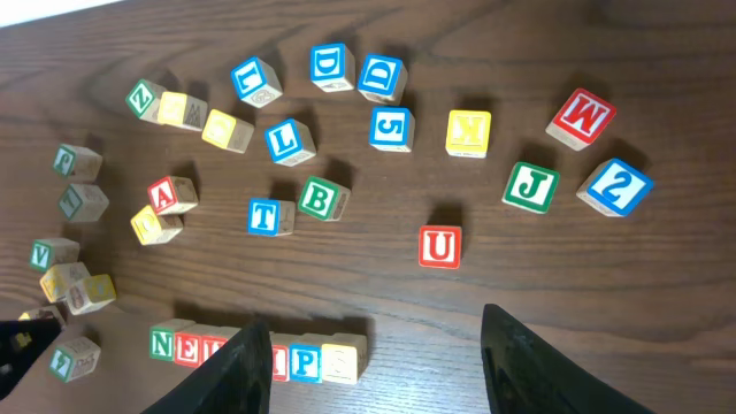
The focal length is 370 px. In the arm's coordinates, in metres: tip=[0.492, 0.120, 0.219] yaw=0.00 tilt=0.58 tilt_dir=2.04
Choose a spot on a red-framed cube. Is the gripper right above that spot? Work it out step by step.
Red-framed cube: at (441, 237)
Going straight down, the gripper lands at: (440, 272)
Gap right in the image ≈ 0.001 m
Gap up in the image ≈ 0.026 m
Image right, in the arm's axes = (cos(yaw), sin(yaw)) = (cos(0.00), sin(0.00)) = (1.000, 0.000)
Image up, in the arm's axes = (-sin(yaw), cos(yaw)) = (0.000, 1.000)
Move = gap right × image right + gap up × image up = 0.001 × (1.000, 0.000) + 0.026 × (0.000, 1.000) = (0.001, 0.026) m
Target = tip + move = (0.492, 0.120) + (0.001, 0.026) = (0.493, 0.146) m
Distance to move = √(0.001² + 0.026²) = 0.026 m
Lined up (within 0.02 m)? 0.026 ≥ 0.02, so no
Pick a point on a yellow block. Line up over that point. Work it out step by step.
Yellow block: at (468, 125)
Going straight down, the gripper lands at: (440, 272)
Gap right in the image ≈ 0.022 m
Gap up in the image ≈ 0.108 m
Image right, in the arm's axes = (cos(yaw), sin(yaw)) = (cos(0.00), sin(0.00)) = (1.000, 0.000)
Image up, in the arm's axes = (-sin(yaw), cos(yaw)) = (0.000, 1.000)
Move = gap right × image right + gap up × image up = 0.022 × (1.000, 0.000) + 0.108 × (0.000, 1.000) = (0.022, 0.108) m
Target = tip + move = (0.492, 0.120) + (0.022, 0.108) = (0.514, 0.228) m
Distance to move = √(0.022² + 0.108²) = 0.110 m
Lined up already (within 0.02 m)? 0.110 ≥ 0.02, so no
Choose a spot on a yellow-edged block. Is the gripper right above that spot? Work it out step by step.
Yellow-edged block: at (156, 229)
Going straight down, the gripper lands at: (440, 272)
Gap right in the image ≈ -0.271 m
Gap up in the image ≈ 0.032 m
Image right, in the arm's axes = (cos(yaw), sin(yaw)) = (cos(0.00), sin(0.00)) = (1.000, 0.000)
Image up, in the arm's axes = (-sin(yaw), cos(yaw)) = (0.000, 1.000)
Move = gap right × image right + gap up × image up = -0.271 × (1.000, 0.000) + 0.032 × (0.000, 1.000) = (-0.271, 0.032) m
Target = tip + move = (0.492, 0.120) + (-0.271, 0.032) = (0.221, 0.152) m
Distance to move = √((-0.271)² + 0.032²) = 0.273 m
Lined up (within 0.02 m)? 0.273 ≥ 0.02, so no
